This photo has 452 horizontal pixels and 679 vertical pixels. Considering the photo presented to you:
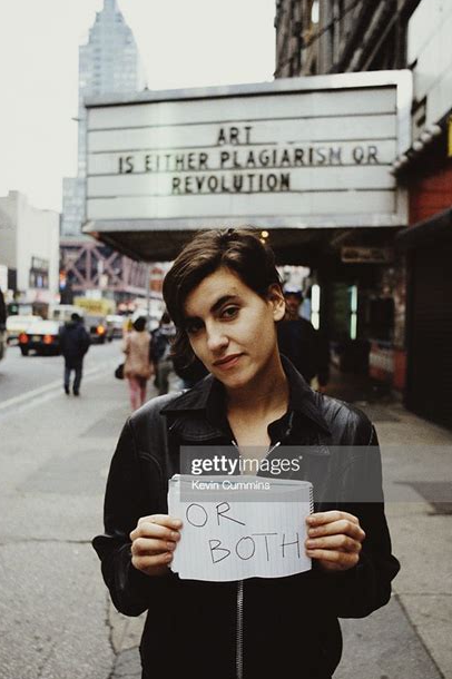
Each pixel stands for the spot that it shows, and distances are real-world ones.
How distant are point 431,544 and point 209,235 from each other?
4.11 m

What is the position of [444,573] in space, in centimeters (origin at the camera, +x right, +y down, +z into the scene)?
(154, 165, 429)

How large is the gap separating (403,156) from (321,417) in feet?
31.8

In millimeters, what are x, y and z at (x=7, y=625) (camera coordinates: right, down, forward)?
(-1290, 1684, 3635)

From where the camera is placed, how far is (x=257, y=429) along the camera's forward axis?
62.1 inches

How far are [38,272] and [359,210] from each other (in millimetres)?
58231

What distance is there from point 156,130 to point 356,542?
37.5ft

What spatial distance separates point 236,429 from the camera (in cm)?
158

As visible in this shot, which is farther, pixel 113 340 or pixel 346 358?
pixel 113 340

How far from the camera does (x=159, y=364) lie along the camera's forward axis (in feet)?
41.0

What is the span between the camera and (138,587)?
144 centimetres

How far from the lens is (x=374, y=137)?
11072mm

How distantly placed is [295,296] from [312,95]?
5.44 meters

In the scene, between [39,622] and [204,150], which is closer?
[39,622]

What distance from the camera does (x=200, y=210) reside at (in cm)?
1169

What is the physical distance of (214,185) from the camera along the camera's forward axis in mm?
11549

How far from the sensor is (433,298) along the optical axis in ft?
34.0

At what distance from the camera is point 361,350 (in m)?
18.0

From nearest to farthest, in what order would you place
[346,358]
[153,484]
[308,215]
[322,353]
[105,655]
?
[153,484]
[105,655]
[322,353]
[308,215]
[346,358]

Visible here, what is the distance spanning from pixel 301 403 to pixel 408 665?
2391 mm

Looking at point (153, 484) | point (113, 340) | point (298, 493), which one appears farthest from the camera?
point (113, 340)

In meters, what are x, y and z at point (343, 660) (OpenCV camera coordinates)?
(0.62, 1.71, 3.25)

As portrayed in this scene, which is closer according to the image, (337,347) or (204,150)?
(204,150)
